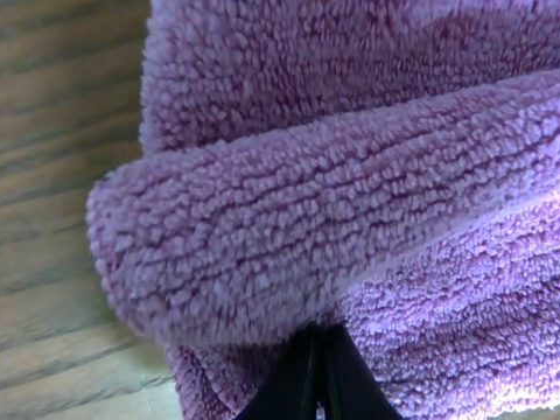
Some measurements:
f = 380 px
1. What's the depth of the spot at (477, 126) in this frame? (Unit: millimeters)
73 mm.
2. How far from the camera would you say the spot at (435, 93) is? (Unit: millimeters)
82 mm.
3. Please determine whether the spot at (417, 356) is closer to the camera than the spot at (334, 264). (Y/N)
N.
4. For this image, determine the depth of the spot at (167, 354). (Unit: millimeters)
91 mm.
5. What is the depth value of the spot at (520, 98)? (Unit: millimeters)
73 mm.
